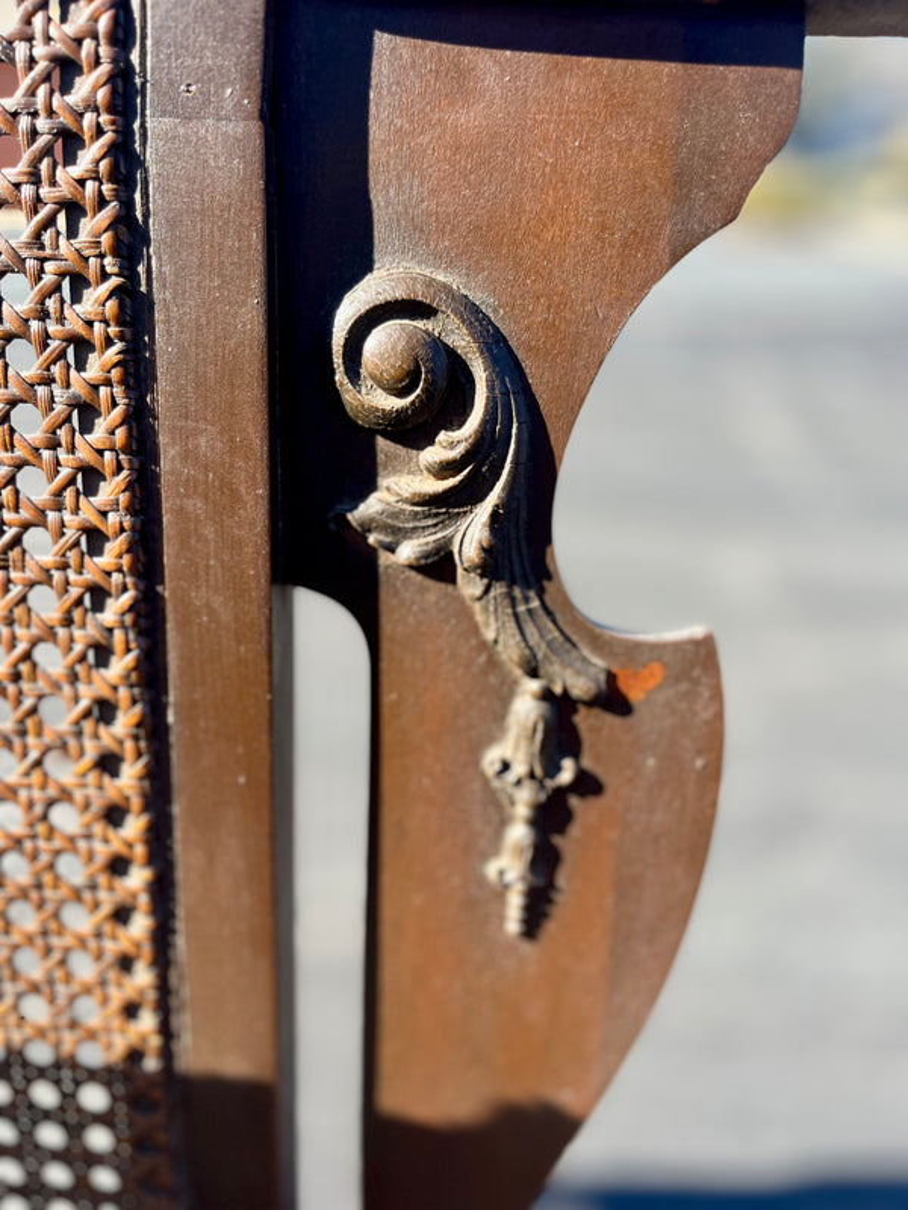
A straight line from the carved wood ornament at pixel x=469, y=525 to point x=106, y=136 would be 10.7 cm long.
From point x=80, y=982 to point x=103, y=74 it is 20.5 cm.
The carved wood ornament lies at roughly 29.0 cm from the camera.
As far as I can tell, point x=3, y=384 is 28.3 cm from the camera.
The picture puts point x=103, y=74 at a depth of 26.3 cm.
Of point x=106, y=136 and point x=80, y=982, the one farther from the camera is point x=80, y=982.
